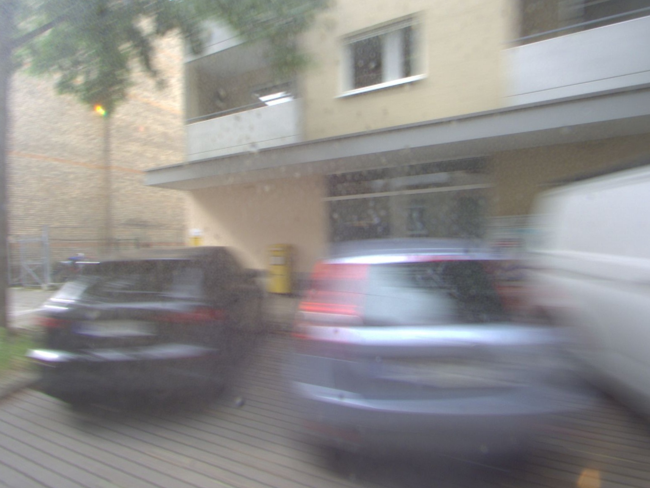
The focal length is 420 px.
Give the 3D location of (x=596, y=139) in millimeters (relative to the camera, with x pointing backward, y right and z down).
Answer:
(-7568, 4711, -1755)

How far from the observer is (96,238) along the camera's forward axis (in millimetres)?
18793

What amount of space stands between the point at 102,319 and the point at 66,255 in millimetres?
17209

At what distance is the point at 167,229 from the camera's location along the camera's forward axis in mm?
22044

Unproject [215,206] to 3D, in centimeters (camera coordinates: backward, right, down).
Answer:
(-1196, -322, -105)

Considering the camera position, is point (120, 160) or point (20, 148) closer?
point (20, 148)

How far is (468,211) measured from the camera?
345 inches

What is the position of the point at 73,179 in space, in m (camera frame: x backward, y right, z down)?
(-17.90, -11.21, -2.75)

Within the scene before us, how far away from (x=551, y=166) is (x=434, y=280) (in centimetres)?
572

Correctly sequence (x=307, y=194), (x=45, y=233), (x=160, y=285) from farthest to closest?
(x=45, y=233) > (x=307, y=194) > (x=160, y=285)

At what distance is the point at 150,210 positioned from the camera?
21054 millimetres

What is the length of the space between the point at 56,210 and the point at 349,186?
1318cm

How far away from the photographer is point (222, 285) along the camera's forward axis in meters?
4.17

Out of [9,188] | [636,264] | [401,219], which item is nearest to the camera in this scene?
[636,264]

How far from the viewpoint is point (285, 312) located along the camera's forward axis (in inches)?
323

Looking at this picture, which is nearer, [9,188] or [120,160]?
[9,188]

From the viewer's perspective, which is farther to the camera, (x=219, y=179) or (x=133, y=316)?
(x=219, y=179)

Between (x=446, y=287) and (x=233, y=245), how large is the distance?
28.7ft

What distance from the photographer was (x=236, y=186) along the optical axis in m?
11.6

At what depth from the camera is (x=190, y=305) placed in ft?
11.1

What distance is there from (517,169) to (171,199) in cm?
1852

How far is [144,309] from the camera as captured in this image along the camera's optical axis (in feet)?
10.8

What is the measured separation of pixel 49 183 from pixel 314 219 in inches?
525
